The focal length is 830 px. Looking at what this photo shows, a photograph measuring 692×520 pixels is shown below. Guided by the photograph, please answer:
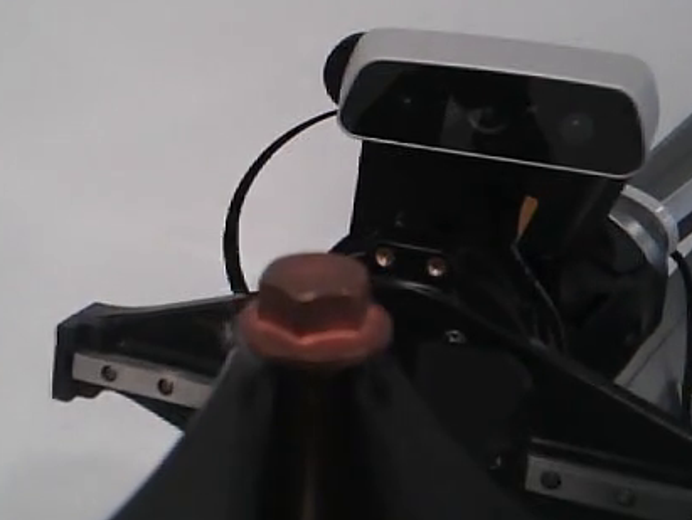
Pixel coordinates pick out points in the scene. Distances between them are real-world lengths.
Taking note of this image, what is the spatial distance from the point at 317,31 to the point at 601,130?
52.6 cm

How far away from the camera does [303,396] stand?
10.8 centimetres

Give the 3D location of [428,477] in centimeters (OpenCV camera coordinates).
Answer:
(0.8, 2.1, 8.4)

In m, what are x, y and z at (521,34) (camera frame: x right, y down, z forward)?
(0.142, -0.183, 0.670)

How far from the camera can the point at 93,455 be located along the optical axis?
0.545 meters

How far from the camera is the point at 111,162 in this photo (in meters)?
0.754

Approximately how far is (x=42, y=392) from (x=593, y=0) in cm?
50.6

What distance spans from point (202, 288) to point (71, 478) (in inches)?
9.93

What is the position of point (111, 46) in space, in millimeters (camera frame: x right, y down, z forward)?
(-203, -185, 699)

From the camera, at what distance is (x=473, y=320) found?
195 millimetres

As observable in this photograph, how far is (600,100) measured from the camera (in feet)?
0.597

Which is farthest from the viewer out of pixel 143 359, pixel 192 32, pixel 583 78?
pixel 192 32

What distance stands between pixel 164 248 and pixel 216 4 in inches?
9.45

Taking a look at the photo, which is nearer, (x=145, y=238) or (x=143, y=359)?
(x=143, y=359)

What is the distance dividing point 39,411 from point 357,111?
1.466 feet

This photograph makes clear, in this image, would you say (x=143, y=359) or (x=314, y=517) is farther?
(x=143, y=359)

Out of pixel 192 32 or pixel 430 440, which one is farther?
pixel 192 32

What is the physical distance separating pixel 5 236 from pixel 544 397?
0.635 m

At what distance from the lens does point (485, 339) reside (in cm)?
19.6

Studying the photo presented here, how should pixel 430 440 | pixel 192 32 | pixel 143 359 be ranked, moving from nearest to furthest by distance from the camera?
pixel 430 440 → pixel 143 359 → pixel 192 32

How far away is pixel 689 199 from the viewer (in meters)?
0.329

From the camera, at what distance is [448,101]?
7.42 inches

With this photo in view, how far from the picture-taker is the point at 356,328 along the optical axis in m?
0.111
